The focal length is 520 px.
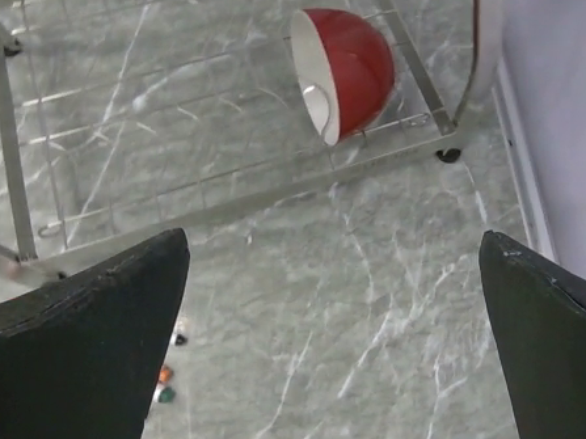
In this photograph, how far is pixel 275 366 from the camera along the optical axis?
0.445 metres

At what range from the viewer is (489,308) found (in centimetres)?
14.2

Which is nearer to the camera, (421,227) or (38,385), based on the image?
(38,385)

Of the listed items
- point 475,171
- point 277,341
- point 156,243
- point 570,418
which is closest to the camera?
point 570,418

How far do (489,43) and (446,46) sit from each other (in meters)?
0.213

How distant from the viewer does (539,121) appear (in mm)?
513

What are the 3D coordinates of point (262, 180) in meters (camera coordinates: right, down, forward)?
(-0.028, -0.038, 0.498)

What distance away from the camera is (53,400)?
9.3 centimetres

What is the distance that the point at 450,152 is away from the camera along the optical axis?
492 mm

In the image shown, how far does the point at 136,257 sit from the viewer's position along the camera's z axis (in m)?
0.125

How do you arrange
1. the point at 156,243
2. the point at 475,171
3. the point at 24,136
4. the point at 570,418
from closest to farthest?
the point at 570,418, the point at 156,243, the point at 475,171, the point at 24,136

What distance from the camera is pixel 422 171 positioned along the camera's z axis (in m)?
0.493

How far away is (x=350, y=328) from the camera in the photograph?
1.482ft

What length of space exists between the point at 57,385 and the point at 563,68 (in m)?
0.495

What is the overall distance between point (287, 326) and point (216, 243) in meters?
0.099

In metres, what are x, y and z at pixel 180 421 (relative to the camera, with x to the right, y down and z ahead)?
(-0.089, 0.161, 0.437)

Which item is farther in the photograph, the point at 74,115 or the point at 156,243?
the point at 74,115

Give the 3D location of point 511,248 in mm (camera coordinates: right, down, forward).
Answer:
(54, 7, 123)

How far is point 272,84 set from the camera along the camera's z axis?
53.0cm

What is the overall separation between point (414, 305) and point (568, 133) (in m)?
0.219

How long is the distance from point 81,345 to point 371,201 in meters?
0.404

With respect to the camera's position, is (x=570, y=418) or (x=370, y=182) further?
(x=370, y=182)

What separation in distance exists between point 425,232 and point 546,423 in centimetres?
38.2
